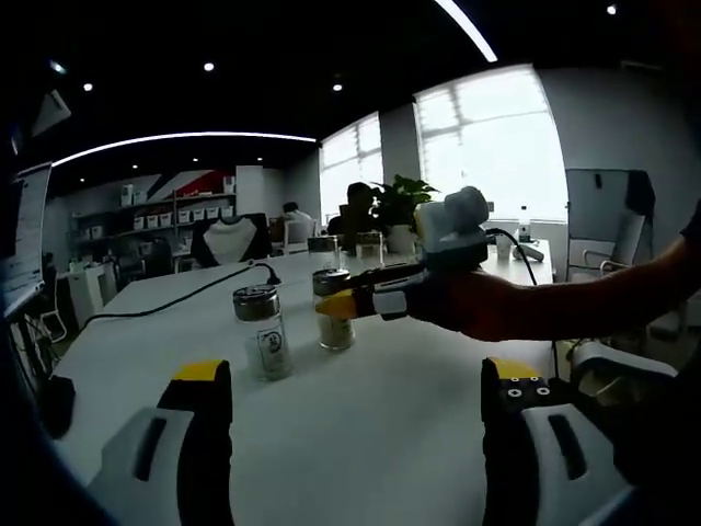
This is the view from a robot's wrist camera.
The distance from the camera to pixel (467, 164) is 2215 mm.
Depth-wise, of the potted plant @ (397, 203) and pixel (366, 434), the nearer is pixel (366, 434).
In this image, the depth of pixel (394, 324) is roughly 315 mm.
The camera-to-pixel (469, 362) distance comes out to 202 mm.
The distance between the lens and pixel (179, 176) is 3631 mm.
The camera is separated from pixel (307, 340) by 281 mm.
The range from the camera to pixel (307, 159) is 4534 mm.
